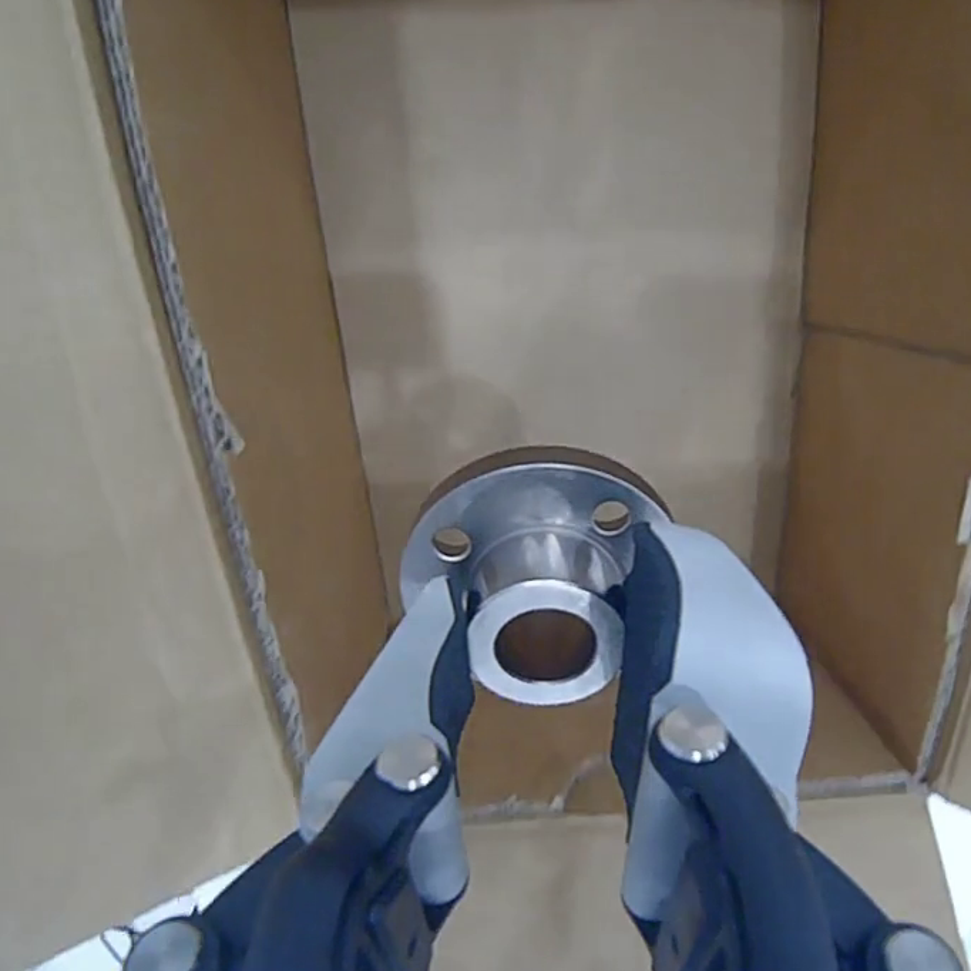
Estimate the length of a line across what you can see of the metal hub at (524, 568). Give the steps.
Real size ≈ 4.8 cm
Opposite edges: (486, 687), (564, 449)
Apparent size = sqrt((564 - 486)^2 + (687 - 449)^2) = 250 px
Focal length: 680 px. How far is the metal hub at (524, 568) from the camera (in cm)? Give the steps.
Depth = focal length * real size / apparent size = 680 * 4.8 / 250 = 13.1 cm
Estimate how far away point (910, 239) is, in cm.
23.1
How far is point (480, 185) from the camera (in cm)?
28.5
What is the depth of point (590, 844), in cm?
23.6
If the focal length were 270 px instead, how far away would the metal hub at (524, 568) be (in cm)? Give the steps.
Depth = focal length * real size / apparent size = 270 * 4.8 / 250 = 5.2 cm
